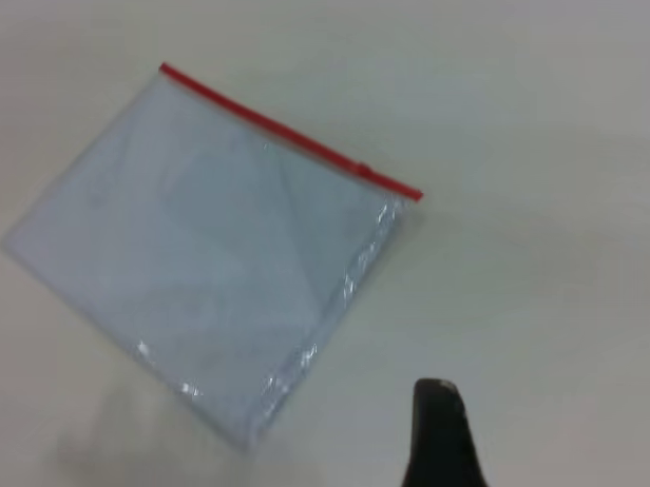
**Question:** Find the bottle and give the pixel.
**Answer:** Bottle not visible.

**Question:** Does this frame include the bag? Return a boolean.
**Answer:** True

